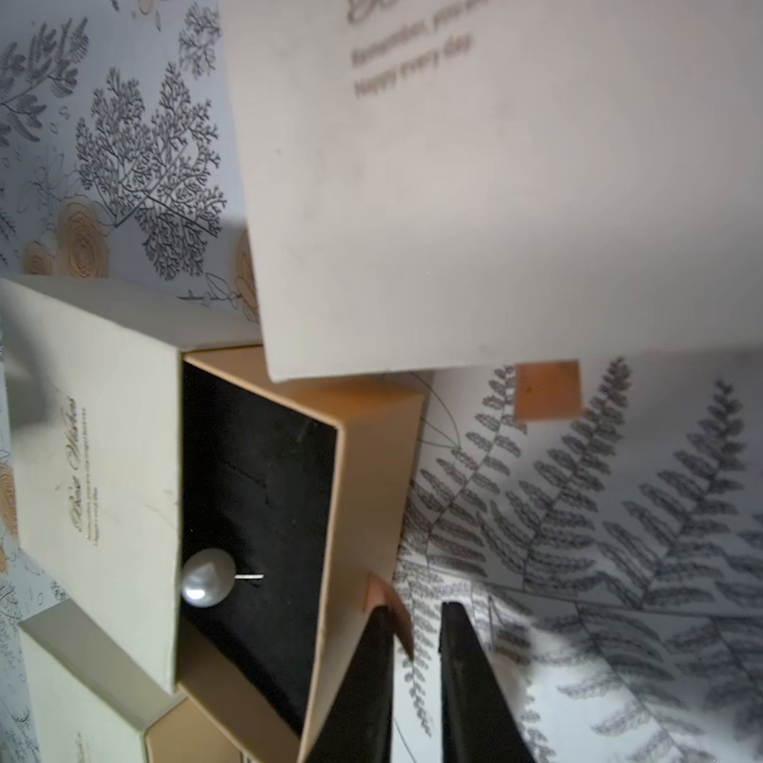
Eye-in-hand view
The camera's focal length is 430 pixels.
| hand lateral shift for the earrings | 55 mm to the left |
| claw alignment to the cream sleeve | 91 mm to the left, 16 mm up |
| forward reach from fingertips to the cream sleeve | 35 mm |
